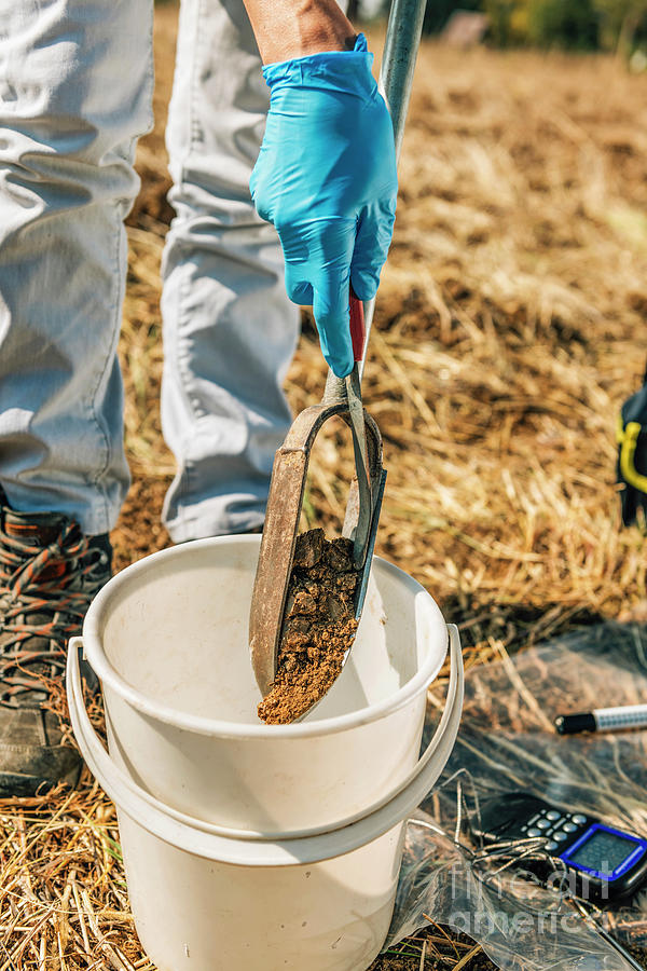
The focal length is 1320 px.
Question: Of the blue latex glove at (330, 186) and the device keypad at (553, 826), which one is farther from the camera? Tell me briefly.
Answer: I'd go with the device keypad.

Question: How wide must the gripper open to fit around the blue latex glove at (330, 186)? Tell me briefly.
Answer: About 0.096 m across.

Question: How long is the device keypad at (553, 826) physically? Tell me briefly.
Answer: Maybe 0.052 m.

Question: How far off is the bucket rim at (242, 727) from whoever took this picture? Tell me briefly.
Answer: Maybe 0.789 m.

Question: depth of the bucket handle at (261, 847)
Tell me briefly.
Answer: Estimated at 0.830 m.

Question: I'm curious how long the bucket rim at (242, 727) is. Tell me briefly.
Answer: Approximately 0.214 m.

